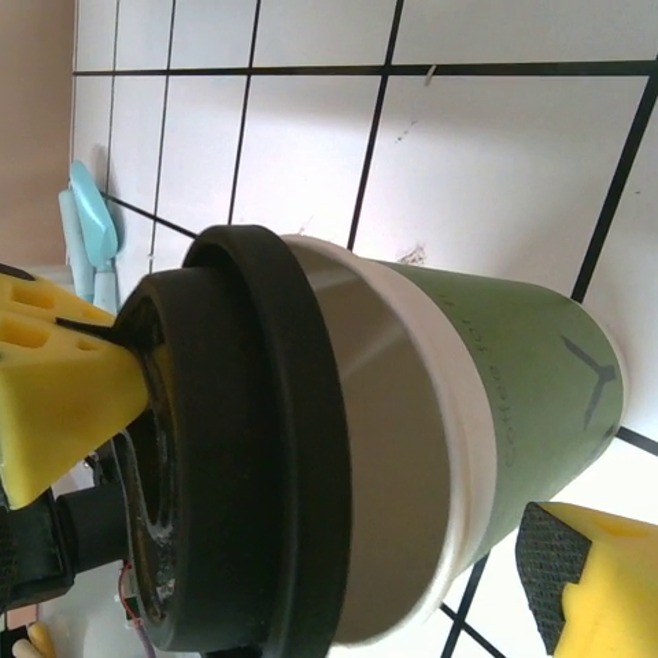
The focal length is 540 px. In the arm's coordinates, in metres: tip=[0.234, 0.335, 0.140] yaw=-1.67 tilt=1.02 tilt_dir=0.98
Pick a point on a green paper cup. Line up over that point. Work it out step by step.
Green paper cup: at (481, 383)
Spot straight below the gripper: (263, 534)
Gap right in the image ≈ 0.020 m
Gap up in the image ≈ 0.025 m
Image right, in the arm's axes = (cos(yaw), sin(yaw)) = (cos(-1.67), sin(-1.67)) = (-0.099, -0.995)
Image up, in the arm's axes = (-sin(yaw), cos(yaw)) = (0.995, -0.099)
Move = gap right × image right + gap up × image up = 0.020 × (-0.099, -0.995) + 0.025 × (0.995, -0.099) = (0.023, -0.022) m
Goal = tip + move = (0.234, 0.335) + (0.023, -0.022) = (0.257, 0.313) m
Distance to move = √(0.023² + (-0.022)²) = 0.032 m
Lined up before the move (within 0.02 m)? 0.032 ≥ 0.02, so no
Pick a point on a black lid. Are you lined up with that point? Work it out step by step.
Black lid: at (235, 458)
Spot straight below the gripper: (263, 534)
Gap right in the image ≈ 0.011 m, ignoring height (the point only appears left of the landing spot because of the viewpoint)
Gap up in the image ≈ 0.018 m
Image right, in the arm's axes = (cos(yaw), sin(yaw)) = (cos(-1.67), sin(-1.67)) = (-0.099, -0.995)
Image up, in the arm's axes = (-sin(yaw), cos(yaw)) = (0.995, -0.099)
Move = gap right × image right + gap up × image up = 0.011 × (-0.099, -0.995) + 0.018 × (0.995, -0.099) = (0.017, -0.013) m
Goal = tip + move = (0.234, 0.335) + (0.017, -0.013) = (0.251, 0.322) m
Distance to move = √(0.017² + (-0.013)²) = 0.021 m
Lined up (within 0.02 m)? 0.021 ≥ 0.02, so no
